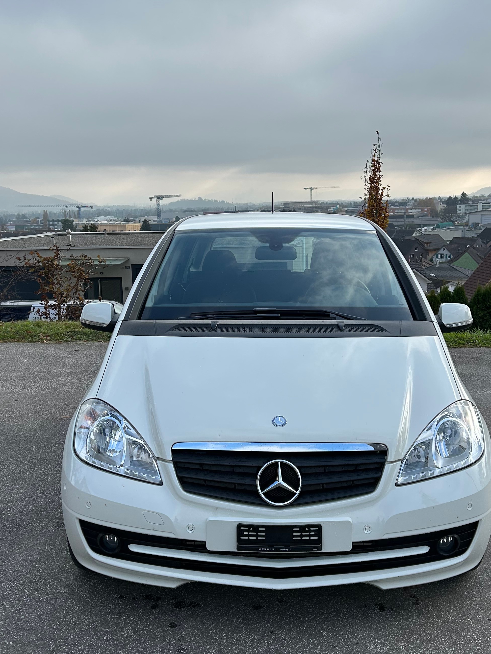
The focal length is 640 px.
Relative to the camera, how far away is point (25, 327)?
9323mm

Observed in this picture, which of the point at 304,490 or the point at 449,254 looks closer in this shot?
the point at 304,490

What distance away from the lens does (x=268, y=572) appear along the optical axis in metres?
2.36

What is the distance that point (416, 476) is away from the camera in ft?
7.96

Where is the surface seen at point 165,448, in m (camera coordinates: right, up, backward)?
(-0.30, -0.47, -2.44)

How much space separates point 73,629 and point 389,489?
1356 mm

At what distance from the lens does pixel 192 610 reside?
262cm

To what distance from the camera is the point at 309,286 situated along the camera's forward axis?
3505 mm

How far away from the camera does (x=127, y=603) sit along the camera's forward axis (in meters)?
2.69

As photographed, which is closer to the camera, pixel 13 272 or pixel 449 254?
pixel 13 272

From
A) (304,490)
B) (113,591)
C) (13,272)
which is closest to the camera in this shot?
(304,490)

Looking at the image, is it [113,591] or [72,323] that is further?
[72,323]

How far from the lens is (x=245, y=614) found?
2597 mm

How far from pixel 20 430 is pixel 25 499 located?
1.33m

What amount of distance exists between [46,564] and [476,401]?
4146mm

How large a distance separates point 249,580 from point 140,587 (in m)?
0.70

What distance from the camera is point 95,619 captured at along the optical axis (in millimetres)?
2585

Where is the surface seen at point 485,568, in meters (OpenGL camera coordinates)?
(1.13, -1.14, -2.95)

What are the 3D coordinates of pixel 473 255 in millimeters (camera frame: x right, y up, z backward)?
(18175, 5693, -50345)

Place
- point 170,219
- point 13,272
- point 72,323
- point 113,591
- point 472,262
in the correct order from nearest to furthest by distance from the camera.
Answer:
point 113,591 → point 170,219 → point 72,323 → point 13,272 → point 472,262

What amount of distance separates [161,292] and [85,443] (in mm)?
1101

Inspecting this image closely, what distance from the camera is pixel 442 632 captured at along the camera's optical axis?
97.5 inches

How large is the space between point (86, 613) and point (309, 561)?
0.98 metres
